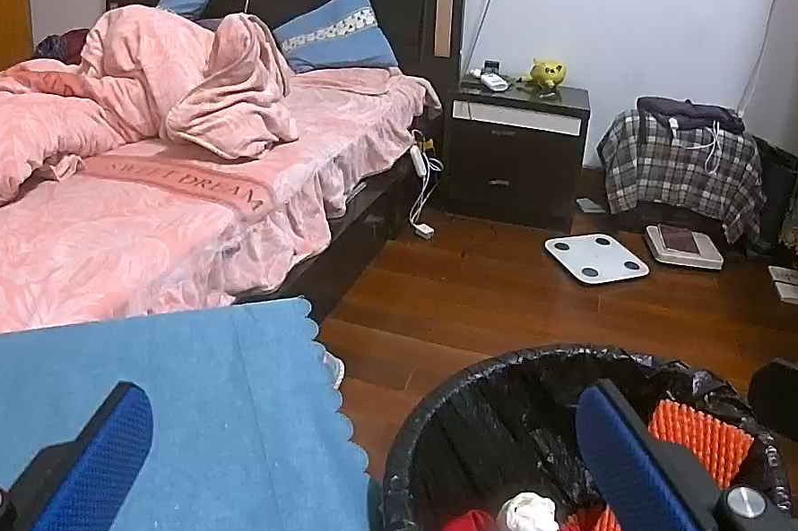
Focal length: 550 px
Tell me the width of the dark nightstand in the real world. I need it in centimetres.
50.0 centimetres

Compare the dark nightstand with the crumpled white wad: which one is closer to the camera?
The crumpled white wad

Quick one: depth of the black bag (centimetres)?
51.2 centimetres

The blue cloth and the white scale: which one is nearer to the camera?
The blue cloth

